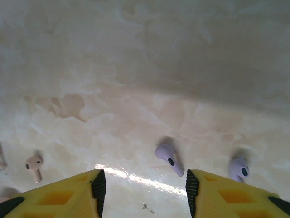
Is the lilac earbud at (168,157) on the gripper's line, within 4.6 centimetres? Yes.
How far is the pale pink earbud at (34,164) from my fingertips? 15.6 centimetres.
From the tips of the fingers, how far forward along the approach axis is the lilac earbud at (168,157)? 4.7 centimetres.
